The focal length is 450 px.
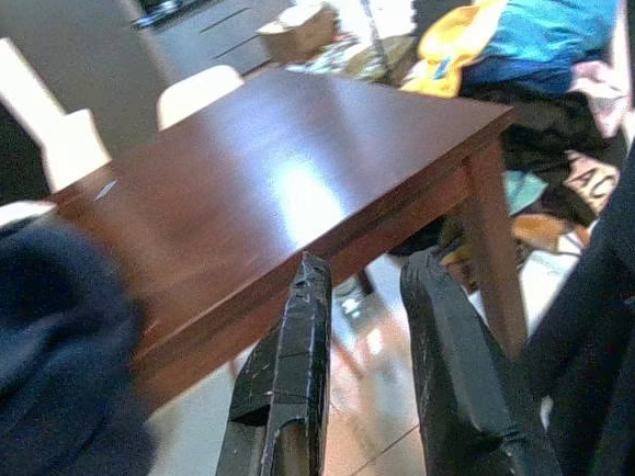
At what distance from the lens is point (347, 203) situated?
407 mm

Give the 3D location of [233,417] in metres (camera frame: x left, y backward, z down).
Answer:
(0.013, -0.068, 0.027)

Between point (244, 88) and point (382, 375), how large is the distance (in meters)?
0.729

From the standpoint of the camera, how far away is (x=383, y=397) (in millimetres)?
1018

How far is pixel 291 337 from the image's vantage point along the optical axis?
0.077 metres

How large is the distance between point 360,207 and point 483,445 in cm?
34.0

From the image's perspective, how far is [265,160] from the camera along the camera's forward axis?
22.12 inches

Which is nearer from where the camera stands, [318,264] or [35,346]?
[318,264]

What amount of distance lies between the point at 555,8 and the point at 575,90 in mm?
128

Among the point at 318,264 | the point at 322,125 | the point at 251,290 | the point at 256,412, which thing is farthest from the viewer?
the point at 322,125

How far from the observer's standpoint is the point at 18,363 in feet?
0.743

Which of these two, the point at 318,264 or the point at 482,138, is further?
the point at 482,138

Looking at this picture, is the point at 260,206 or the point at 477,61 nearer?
the point at 260,206

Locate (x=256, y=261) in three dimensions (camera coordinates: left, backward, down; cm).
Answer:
(5.4, -39.0, 2.1)

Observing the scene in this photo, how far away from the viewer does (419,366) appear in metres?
0.081

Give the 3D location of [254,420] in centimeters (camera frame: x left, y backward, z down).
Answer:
(0.9, -6.7, 2.7)

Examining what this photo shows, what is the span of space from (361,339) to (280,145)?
2.371 feet

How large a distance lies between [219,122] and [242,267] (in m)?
0.517

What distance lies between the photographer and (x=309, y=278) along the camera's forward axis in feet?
0.311

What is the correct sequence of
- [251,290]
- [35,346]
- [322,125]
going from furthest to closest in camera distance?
[322,125] > [251,290] > [35,346]

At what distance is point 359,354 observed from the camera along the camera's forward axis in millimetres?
1140

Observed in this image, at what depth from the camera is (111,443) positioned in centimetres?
27.0

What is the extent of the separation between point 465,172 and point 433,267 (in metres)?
0.380
